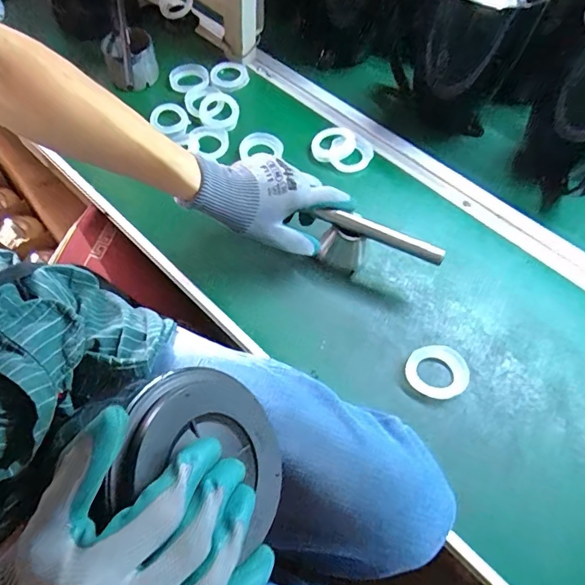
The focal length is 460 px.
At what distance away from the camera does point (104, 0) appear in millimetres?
714

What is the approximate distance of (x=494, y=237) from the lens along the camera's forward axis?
60.8 cm

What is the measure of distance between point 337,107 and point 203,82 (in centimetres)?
20.7

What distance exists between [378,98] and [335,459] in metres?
0.603

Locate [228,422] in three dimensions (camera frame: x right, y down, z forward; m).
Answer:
(-0.043, 0.084, 0.290)

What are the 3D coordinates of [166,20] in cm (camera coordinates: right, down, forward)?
(-21.7, -46.3, 76.5)

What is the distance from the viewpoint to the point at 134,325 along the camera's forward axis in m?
0.416

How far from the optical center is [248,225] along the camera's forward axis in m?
0.464

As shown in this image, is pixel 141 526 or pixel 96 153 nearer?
pixel 141 526

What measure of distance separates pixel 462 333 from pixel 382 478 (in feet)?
0.832

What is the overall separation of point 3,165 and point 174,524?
952 mm

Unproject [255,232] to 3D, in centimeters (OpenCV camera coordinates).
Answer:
(-4.1, -6.3, 47.8)

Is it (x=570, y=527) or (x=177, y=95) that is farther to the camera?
(x=177, y=95)

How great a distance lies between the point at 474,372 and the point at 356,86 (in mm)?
499

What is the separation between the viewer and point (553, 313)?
55.8 cm

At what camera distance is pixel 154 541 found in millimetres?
215

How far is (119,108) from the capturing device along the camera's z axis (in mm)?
391

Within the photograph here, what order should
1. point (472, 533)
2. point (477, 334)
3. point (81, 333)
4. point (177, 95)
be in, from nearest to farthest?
point (81, 333)
point (472, 533)
point (477, 334)
point (177, 95)

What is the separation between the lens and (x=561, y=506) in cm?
45.6

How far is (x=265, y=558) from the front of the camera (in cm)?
27.2

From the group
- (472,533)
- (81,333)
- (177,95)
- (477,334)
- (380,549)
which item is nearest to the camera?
(380,549)

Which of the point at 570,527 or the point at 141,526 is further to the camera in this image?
the point at 570,527

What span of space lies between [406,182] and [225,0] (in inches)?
15.29
